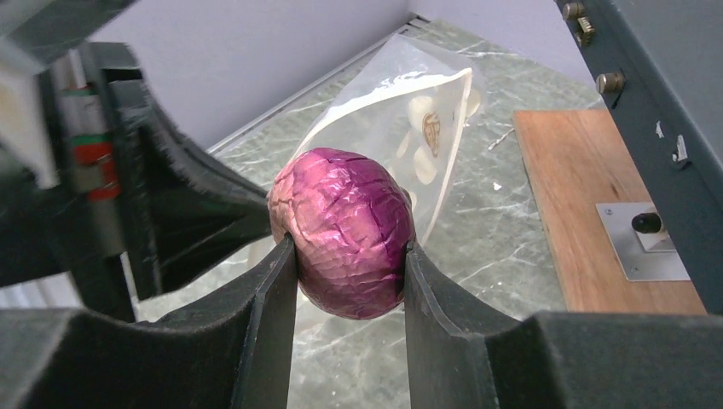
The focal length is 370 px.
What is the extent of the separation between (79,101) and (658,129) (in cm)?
21.3

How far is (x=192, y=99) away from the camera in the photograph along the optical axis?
53.1 cm

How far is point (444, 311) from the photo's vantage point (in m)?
0.080

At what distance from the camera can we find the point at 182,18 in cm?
46.1

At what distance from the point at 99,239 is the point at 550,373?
134 mm

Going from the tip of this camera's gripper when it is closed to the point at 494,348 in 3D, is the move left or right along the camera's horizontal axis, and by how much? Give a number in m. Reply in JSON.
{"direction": "right", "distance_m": 0.021}

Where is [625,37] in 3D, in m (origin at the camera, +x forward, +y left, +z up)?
(0.176, -0.124, 0.080)

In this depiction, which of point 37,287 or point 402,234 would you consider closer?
point 402,234

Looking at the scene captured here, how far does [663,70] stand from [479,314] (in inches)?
5.97

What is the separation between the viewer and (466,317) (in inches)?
2.94

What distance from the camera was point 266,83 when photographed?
61.1 centimetres

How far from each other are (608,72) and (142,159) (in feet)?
0.732

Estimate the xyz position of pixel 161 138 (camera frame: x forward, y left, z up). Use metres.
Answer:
(0.122, 0.069, 0.021)

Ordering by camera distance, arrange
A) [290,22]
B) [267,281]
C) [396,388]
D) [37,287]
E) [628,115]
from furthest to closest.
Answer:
[290,22] → [37,287] → [396,388] → [628,115] → [267,281]

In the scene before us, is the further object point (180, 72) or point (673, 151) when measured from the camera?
point (180, 72)

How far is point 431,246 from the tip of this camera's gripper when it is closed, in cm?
30.4

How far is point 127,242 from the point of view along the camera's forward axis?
0.129 m

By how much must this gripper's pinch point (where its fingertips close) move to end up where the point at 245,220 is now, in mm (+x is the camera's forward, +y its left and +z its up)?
(41, 58, 10)

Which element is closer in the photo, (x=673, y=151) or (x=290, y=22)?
(x=673, y=151)

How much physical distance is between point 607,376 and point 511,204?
0.468m

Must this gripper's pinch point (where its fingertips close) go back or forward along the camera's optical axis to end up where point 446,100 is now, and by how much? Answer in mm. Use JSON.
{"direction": "forward", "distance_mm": 28}

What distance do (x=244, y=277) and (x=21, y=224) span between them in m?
0.067

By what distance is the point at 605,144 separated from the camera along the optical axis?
1.637 ft

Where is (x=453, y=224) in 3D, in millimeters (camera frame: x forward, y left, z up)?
(456, -104, -27)

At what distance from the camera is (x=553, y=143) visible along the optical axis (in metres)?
0.506

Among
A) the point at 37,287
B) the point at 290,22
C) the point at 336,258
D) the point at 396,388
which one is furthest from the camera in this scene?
the point at 290,22

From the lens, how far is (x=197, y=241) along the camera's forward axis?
17.7 cm
